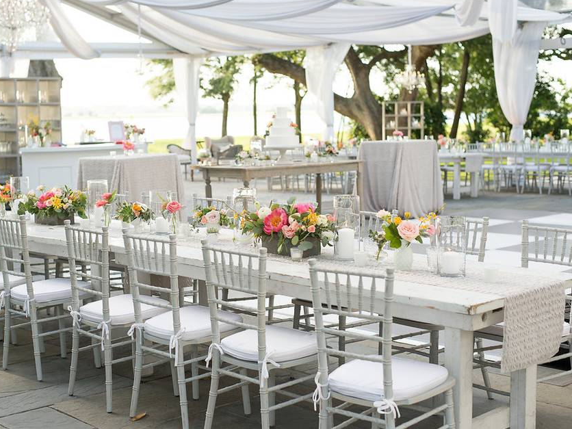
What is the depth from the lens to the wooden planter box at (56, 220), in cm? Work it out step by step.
Opposite edges: (34, 220), (74, 219)
Actual size across the view ≈ 27.0 cm
Apparent size = √((74 - 34)² + (220 - 219)²) = 40 px
Focal length ≈ 820 px
Distance = focal length · actual size / apparent size = 820 · 27.0 / 40 = 553.5 cm
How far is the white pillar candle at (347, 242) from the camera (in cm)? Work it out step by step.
Opposite edges: (347, 227), (344, 260)
Actual size across the view ≈ 15.4 cm
Apparent size = √((347 - 344)² + (260 - 227)²) = 33 px
Distance = focal length · actual size / apparent size = 820 · 15.4 / 33 = 382.7 cm
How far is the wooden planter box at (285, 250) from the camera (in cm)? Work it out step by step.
Opposite edges: (261, 245), (321, 248)
Actual size across the view ≈ 28.8 cm
Apparent size = √((321 - 261)² + (248 - 245)²) = 60 px
Distance = focal length · actual size / apparent size = 820 · 28.8 / 60 = 393.6 cm
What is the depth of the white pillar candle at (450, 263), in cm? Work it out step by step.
Opposite edges: (438, 263), (465, 263)
Actual size across the view ≈ 11.6 cm
Apparent size = 465 - 438 = 27 px
Distance = focal length · actual size / apparent size = 820 · 11.6 / 27 = 352.3 cm
